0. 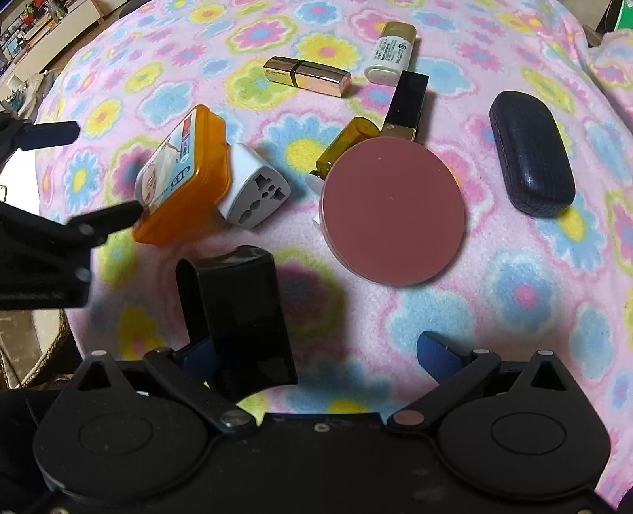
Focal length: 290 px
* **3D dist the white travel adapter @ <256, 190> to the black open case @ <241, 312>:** 0.07 m
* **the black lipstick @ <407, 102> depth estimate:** 0.16 m
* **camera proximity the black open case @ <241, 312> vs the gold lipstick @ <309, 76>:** the black open case
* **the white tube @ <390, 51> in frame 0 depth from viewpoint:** 0.18 m
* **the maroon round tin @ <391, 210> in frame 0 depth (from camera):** 0.13 m
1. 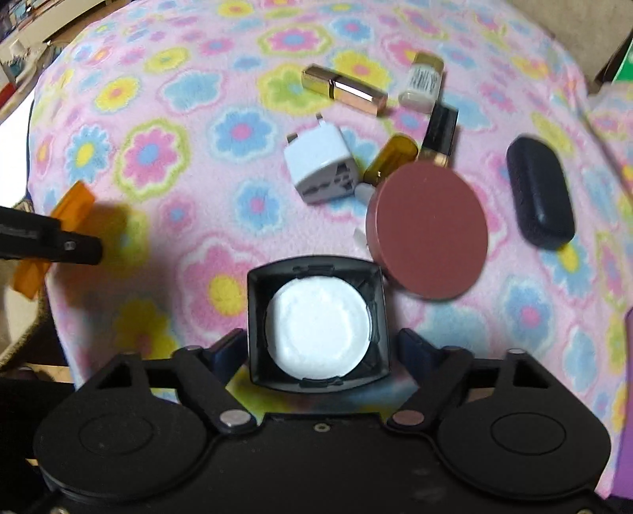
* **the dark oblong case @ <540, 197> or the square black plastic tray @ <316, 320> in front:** the square black plastic tray
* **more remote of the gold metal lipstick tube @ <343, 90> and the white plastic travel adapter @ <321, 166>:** the gold metal lipstick tube
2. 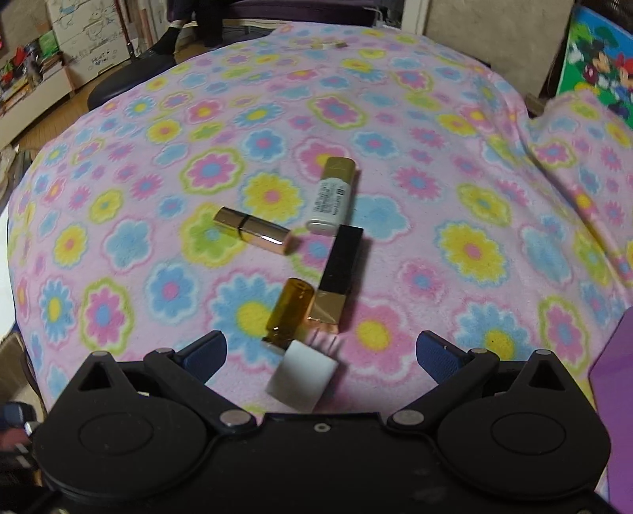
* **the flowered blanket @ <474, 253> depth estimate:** 0.22 m
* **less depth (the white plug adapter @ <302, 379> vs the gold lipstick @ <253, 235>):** the white plug adapter
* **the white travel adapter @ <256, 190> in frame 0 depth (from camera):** 0.14 m
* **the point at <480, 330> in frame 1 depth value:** 0.15 m
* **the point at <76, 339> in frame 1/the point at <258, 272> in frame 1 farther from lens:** the point at <76, 339> in frame 1
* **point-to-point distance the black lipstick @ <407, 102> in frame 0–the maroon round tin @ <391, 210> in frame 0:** 0.08 m
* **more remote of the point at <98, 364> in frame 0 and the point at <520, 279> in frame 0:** the point at <520, 279> in frame 0
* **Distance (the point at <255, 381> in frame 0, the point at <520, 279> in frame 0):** 0.15 m
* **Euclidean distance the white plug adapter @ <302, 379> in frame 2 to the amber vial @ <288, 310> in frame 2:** 0.05 m
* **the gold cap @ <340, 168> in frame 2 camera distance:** 0.26 m
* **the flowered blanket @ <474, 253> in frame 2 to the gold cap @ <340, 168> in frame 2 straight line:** 0.14 m
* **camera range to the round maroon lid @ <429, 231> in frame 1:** 0.14 m
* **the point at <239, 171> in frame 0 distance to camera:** 0.14 m
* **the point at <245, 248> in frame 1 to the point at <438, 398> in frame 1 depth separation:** 0.10 m
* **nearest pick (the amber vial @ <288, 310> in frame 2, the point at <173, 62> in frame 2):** the amber vial @ <288, 310> in frame 2
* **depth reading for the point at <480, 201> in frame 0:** 0.15 m
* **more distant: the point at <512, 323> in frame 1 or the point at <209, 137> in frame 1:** the point at <209, 137> in frame 1
